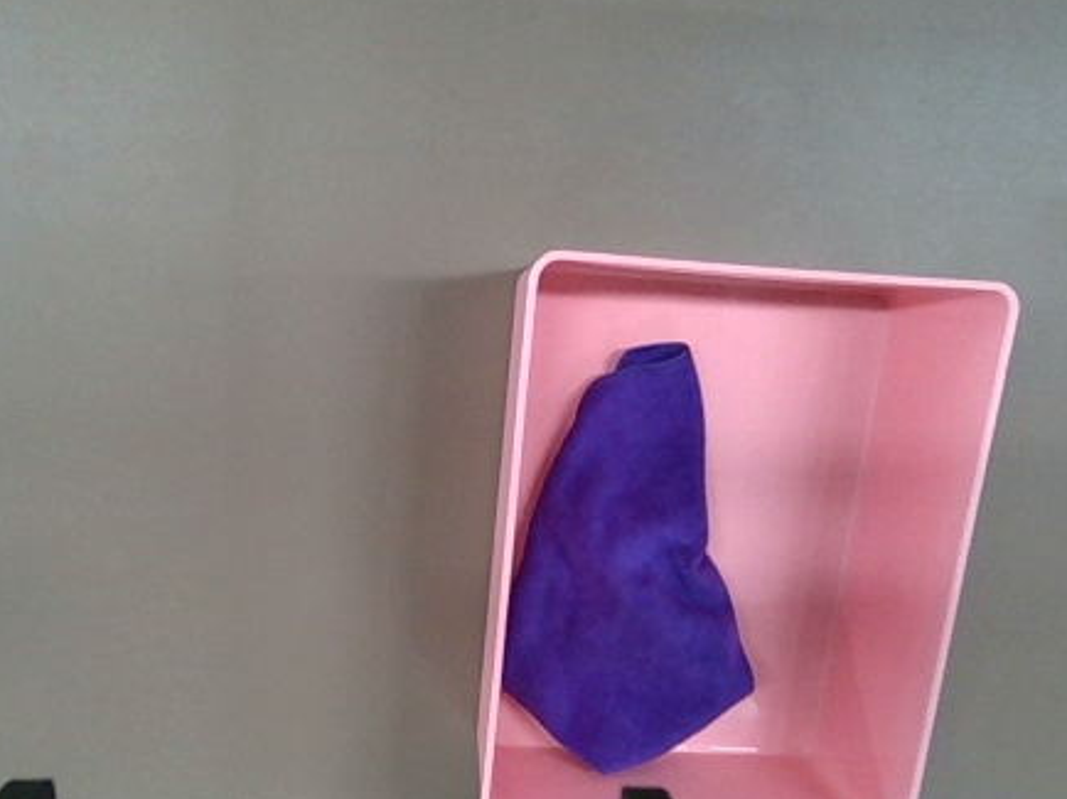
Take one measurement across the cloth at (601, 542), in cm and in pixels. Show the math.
Actual size: about 22.2 cm
Endpoints: (577, 411), (643, 763)
Size in pixels = sqrt((643 - 577)^2 + (763 - 411)^2) = 358 px
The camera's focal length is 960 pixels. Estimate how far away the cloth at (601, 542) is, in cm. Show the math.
Depth = focal length * actual size / size in pixels = 960 * 22.2 / 358 = 59.5 cm
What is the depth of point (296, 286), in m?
0.54
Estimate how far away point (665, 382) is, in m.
0.55
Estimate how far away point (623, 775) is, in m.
0.59
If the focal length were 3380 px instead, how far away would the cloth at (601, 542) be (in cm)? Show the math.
Depth = focal length * actual size / size in pixels = 3380 * 22.2 / 358 = 209.6 cm
